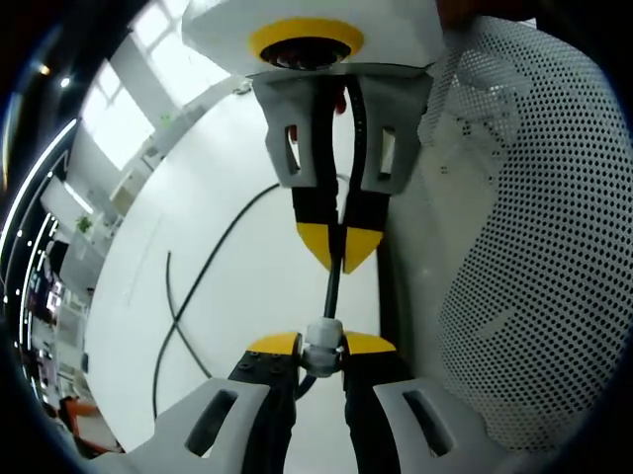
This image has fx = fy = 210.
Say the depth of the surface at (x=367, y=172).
Roughly 3.6 in
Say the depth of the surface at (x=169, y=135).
Roughly 42.9 in
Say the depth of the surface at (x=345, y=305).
Roughly 8.0 in
